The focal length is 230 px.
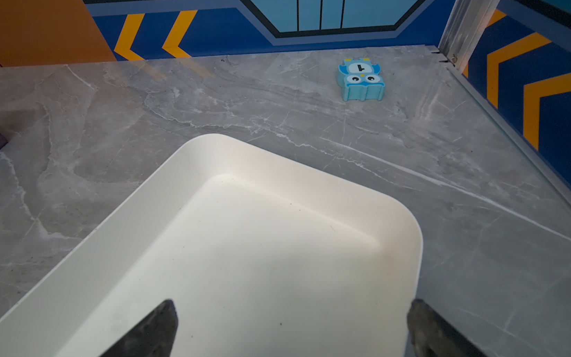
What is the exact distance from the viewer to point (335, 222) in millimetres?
191

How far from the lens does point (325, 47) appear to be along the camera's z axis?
404 mm

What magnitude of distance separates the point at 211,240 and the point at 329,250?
0.093 metres

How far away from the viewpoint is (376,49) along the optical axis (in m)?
0.365

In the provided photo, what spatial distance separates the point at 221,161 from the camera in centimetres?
21.9

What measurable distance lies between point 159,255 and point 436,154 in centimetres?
26.5

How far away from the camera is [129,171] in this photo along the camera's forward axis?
24.0cm

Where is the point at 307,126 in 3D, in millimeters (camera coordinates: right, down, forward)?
(25, -56, 267)

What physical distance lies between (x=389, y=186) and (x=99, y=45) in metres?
0.505

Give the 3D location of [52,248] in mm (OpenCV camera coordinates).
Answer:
(-188, 53, 194)

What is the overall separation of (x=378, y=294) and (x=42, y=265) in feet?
0.827

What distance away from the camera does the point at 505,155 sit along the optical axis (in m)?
0.224

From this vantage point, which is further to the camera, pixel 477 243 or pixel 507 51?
pixel 507 51

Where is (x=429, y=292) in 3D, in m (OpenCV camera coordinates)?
(0.098, 0.072, 0.156)

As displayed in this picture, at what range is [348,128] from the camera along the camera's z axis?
0.261 metres

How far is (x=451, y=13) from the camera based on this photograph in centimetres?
37.1

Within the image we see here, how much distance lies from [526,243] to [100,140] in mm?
415

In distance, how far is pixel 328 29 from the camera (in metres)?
0.386

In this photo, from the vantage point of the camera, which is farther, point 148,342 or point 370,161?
point 370,161

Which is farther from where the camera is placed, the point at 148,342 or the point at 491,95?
the point at 491,95

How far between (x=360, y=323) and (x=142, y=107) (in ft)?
1.087

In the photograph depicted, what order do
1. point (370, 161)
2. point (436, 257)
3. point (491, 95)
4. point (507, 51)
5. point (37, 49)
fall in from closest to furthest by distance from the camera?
1. point (436, 257)
2. point (370, 161)
3. point (507, 51)
4. point (491, 95)
5. point (37, 49)

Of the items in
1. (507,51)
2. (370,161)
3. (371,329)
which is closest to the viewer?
(371,329)
